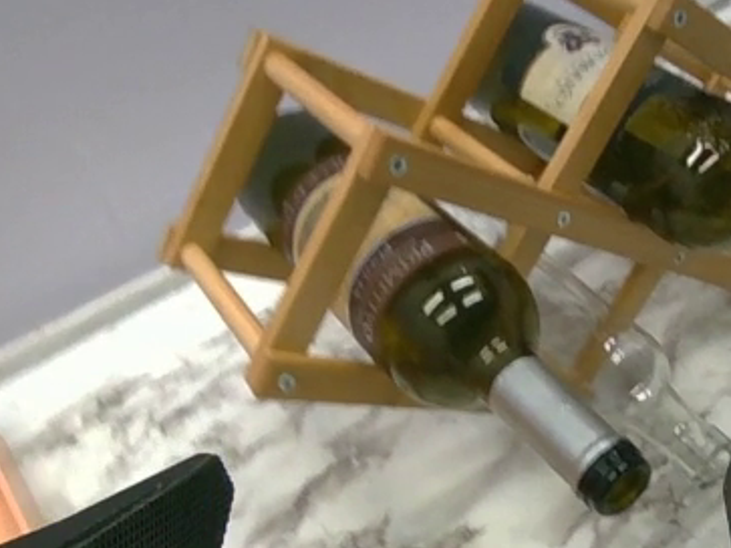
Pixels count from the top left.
How far off is the surface at (35, 291) from whoever took this picture, in cm? Number only.
69.8
What is the depth value of the surface at (301, 446), in cm? Number only.
55.7
Out of the surface at (470, 184) and the surface at (599, 494), which one is the farther away?
surface at (470, 184)
When you look at this photo, can you tell me which of the two, the surface at (526, 164) or the surface at (162, 424), is positioned farther away from the camera that took it?
surface at (162, 424)
What's the camera's distance to the surface at (131, 522), in cm? Number only.
11.4
Can you measure the surface at (526, 164) to the surface at (131, 522), in cm? Number only.
43.2
